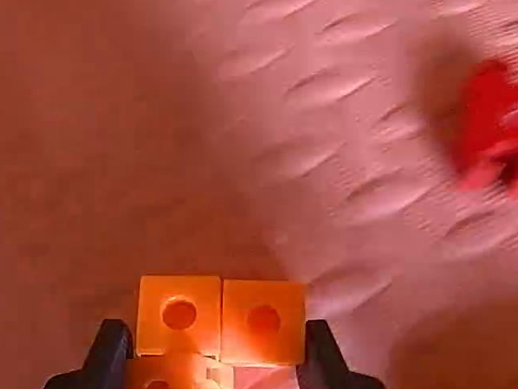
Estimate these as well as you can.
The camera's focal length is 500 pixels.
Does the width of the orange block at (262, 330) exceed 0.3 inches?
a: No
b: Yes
b
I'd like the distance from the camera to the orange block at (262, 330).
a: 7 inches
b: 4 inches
b
